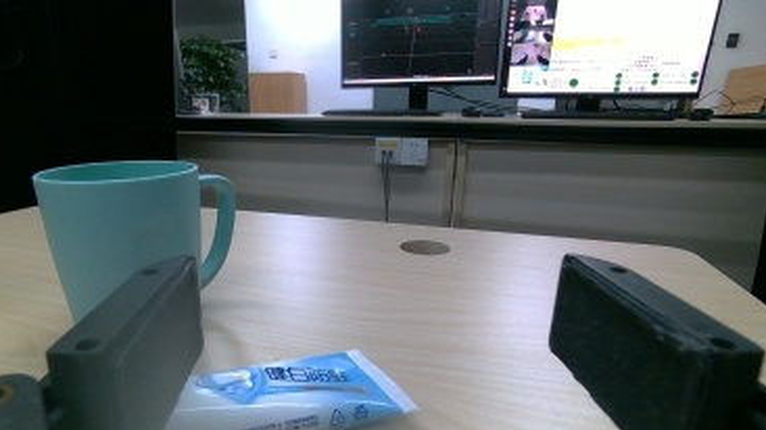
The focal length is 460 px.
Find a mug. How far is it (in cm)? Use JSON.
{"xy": [120, 222], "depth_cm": 22.8}
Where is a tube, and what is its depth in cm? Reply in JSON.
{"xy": [280, 403], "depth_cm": 18.4}
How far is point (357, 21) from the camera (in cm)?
175.1
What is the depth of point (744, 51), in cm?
208.3
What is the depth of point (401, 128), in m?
1.221
